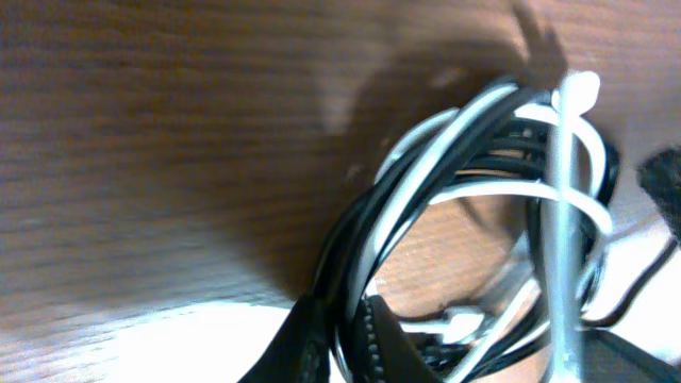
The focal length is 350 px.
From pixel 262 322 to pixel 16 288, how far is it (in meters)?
0.054

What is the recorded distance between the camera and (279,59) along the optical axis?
0.221 ft

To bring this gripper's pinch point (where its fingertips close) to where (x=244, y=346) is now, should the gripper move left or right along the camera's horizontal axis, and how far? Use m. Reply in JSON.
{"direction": "left", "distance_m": 0.027}

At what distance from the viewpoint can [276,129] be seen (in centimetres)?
7.4

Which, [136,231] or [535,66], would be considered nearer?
[136,231]

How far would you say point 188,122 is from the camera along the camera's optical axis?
0.066m

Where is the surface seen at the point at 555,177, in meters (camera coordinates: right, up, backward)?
(0.069, 0.005, -0.111)

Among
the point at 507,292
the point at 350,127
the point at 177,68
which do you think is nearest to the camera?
the point at 177,68

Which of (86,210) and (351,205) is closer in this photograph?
(86,210)

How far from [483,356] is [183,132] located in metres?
0.138

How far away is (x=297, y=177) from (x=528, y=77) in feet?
0.235

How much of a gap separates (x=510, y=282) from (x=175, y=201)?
131 mm

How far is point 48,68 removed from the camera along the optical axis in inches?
2.11

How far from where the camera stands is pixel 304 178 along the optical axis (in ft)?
0.269

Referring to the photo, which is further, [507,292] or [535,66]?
[507,292]

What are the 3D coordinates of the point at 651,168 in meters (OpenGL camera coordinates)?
(0.124, 0.009, -0.137)

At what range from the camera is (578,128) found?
110mm

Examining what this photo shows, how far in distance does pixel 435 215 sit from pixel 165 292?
77 millimetres

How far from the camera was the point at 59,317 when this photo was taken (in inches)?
2.85

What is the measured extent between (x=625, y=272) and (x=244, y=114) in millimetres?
233

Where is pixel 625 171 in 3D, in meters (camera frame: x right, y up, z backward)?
(0.120, 0.009, -0.146)

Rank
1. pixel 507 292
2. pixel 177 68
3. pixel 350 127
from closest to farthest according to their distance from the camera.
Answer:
pixel 177 68
pixel 350 127
pixel 507 292

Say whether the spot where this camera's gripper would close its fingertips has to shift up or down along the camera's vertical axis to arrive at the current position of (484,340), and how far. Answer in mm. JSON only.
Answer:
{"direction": "down", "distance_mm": 27}

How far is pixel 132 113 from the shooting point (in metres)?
0.061

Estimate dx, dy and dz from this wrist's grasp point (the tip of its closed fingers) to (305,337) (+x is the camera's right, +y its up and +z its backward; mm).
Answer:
(-7, 4, 25)

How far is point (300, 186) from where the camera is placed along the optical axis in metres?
0.083

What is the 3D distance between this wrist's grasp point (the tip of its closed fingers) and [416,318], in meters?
0.045
